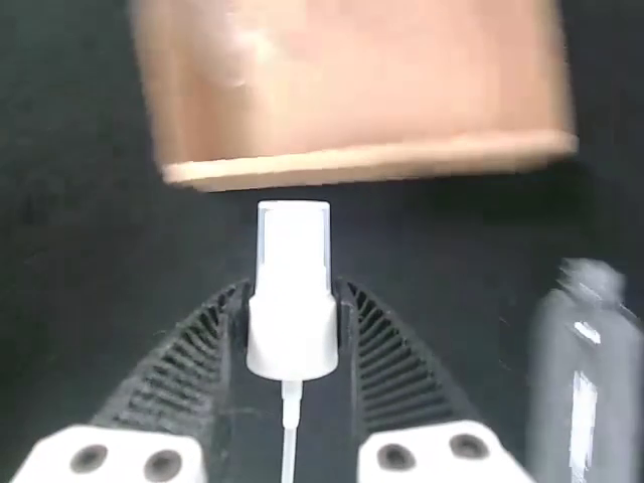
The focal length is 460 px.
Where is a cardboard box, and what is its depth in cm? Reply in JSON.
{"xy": [352, 112], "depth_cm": 22.4}
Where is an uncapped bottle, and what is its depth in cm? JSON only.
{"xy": [586, 363], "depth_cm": 22.3}
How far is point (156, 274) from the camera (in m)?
0.226
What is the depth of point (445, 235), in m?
0.226
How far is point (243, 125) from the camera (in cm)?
22.9
